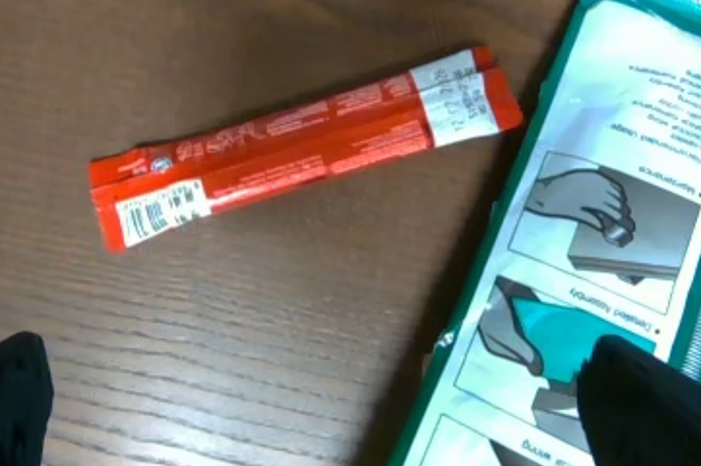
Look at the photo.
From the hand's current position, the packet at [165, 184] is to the left.
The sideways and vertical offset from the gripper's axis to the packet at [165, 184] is 5 cm left and 4 cm down.
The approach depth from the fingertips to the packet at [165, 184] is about 13 cm.
